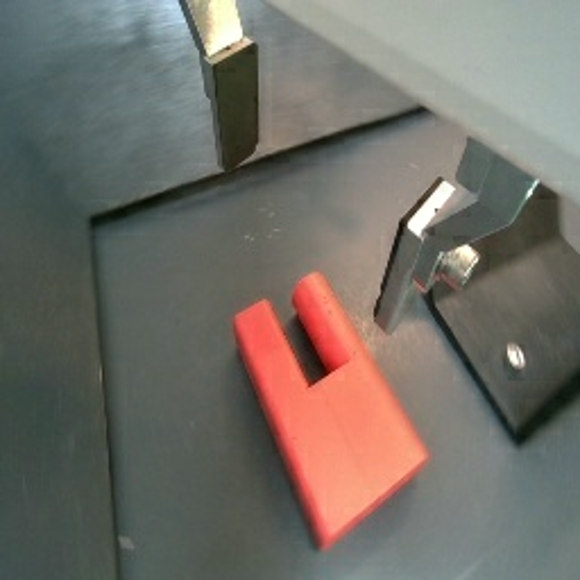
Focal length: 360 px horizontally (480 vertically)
i need the depth for the point at 563,522
Tell me briefly.
Answer: Depth: 17.8 cm.
i need the depth for the dark fixture at 519,345
Tell me briefly.
Answer: Depth: 21.7 cm.
i need the depth for the point at 193,465
Tell me briefly.
Answer: Depth: 18.9 cm.
i need the depth for the point at 44,232
Tell me briefly.
Answer: Depth: 22.2 cm.
